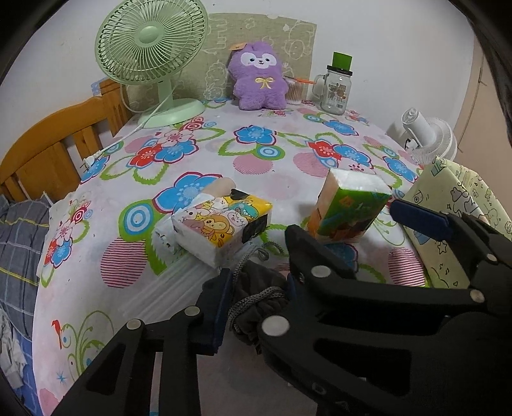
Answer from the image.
(1) What's the end-to-end length of the cartoon tissue pack at <214, 228>?
Solution: 8.1 cm
(2) I need to know which is nearer the camera, the purple plush or the cartoon tissue pack at <214, 228>.
Solution: the cartoon tissue pack
